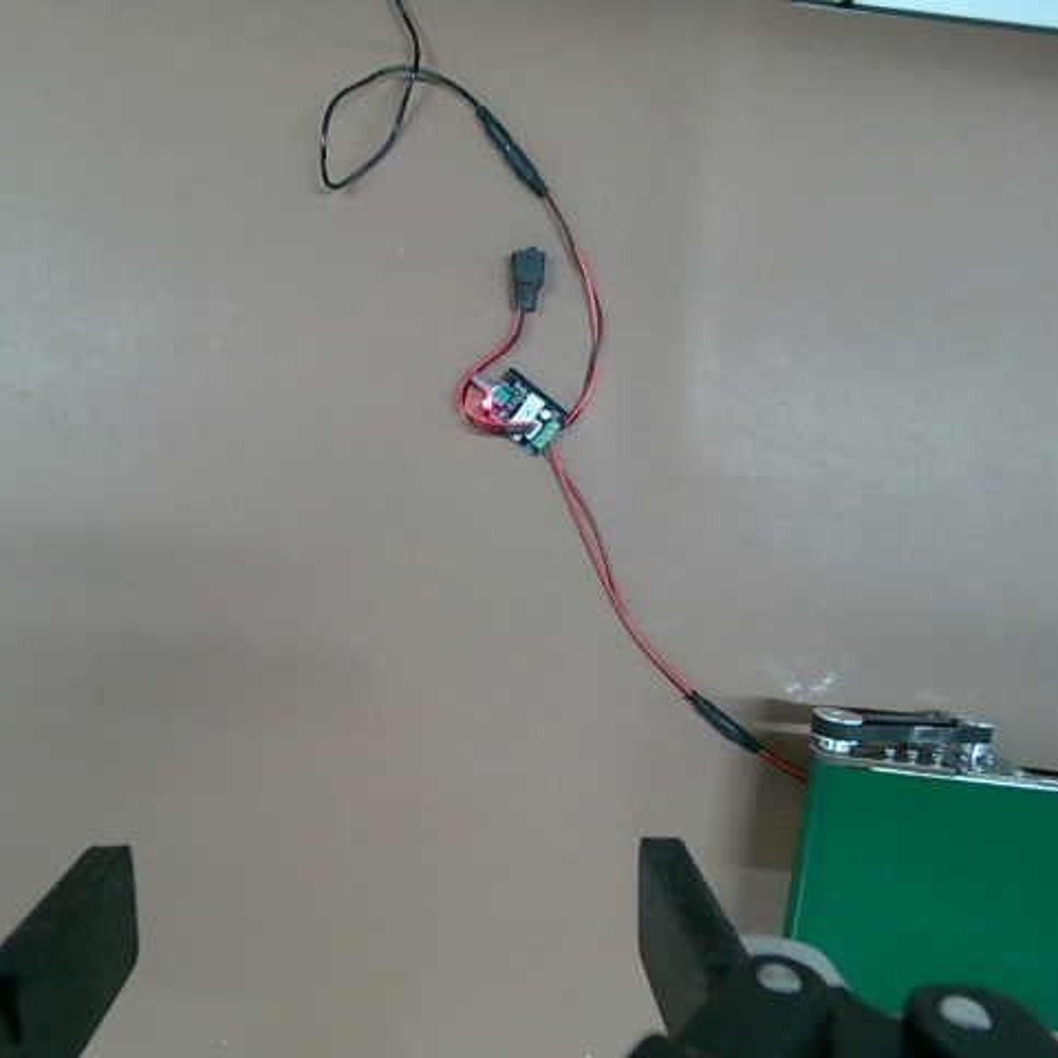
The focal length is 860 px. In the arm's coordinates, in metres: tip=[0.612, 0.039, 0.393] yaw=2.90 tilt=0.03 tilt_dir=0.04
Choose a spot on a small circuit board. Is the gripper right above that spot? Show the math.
Small circuit board: at (514, 402)
Where the gripper would land: (445, 575)
Error right in the image ≈ 0.045 m
Error up in the image ≈ 0.112 m
Image right, in the arm's axes = (cos(yaw), sin(yaw)) = (cos(2.90), sin(2.90)) = (-0.971, 0.239)
Image up, in the arm's axes = (-sin(yaw), cos(yaw)) = (-0.239, -0.971)
Move = error right × image right + error up × image up = 0.045 × (-0.971, 0.239) + 0.112 × (-0.239, -0.971) = (-0.070, -0.098) m
Goal = tip + move = (0.612, 0.039) + (-0.070, -0.098) = (0.542, -0.059) m
Distance to move = √((-0.070)² + (-0.098)²) = 0.120 m
Lined up (within 0.02 m)? 0.120 ≥ 0.02, so no
